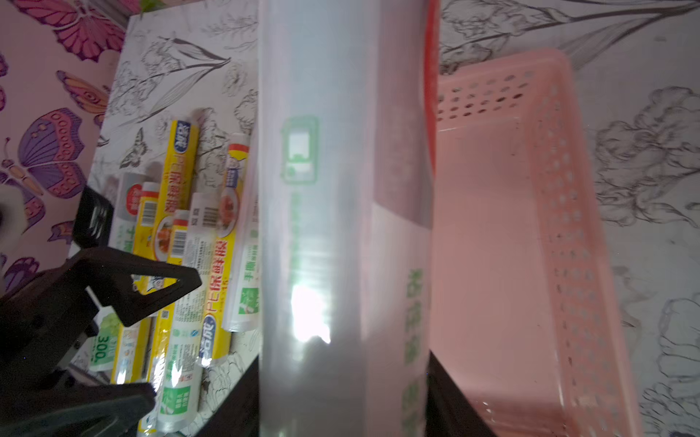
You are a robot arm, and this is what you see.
**Which one is deeper in the image, point (181, 237) or point (151, 30)? Use a full sentence.**
Comparing how far point (151, 30) and point (181, 237) are from the camera, the farther is point (151, 30).

**Distance from camera: which is greater, point (623, 55) or point (278, 264)? Use a full sentence.**
From the camera's viewpoint, the farther of point (623, 55) and point (278, 264) is point (623, 55).

**Say the depth of point (569, 266). Use a full sentence.**
Along the camera's viewing axis, point (569, 266) is 21.1 centimeters out.

**Depth check: is point (211, 199) in front of point (177, 15) from the camera's point of view?**
Yep

